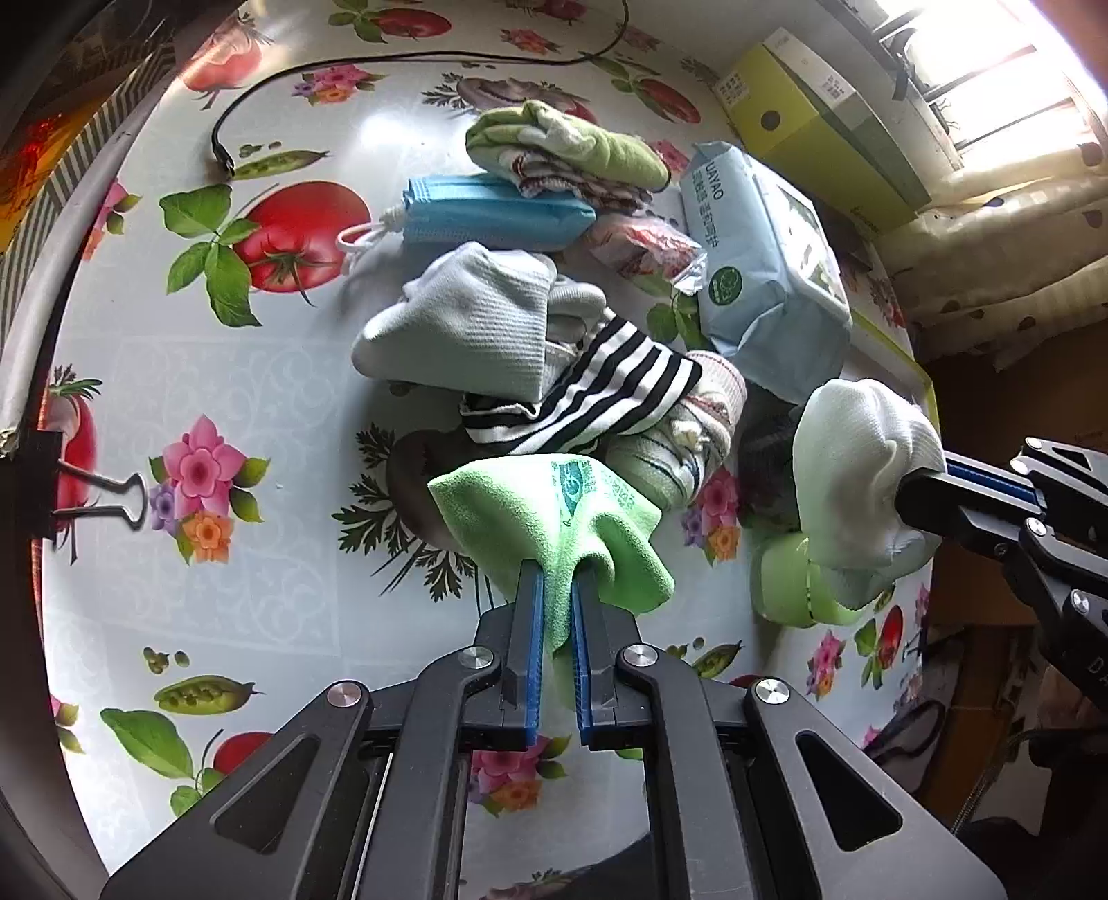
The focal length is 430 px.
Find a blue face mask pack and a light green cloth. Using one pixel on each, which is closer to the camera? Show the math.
Blue face mask pack: pixel (483, 208), depth ≈ 15.5 cm
Light green cloth: pixel (555, 511), depth ≈ 12.0 cm
Depths: 12.0 < 15.5
Answer: light green cloth
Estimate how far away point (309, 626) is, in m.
0.14
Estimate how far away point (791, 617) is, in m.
0.20
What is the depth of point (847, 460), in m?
0.09
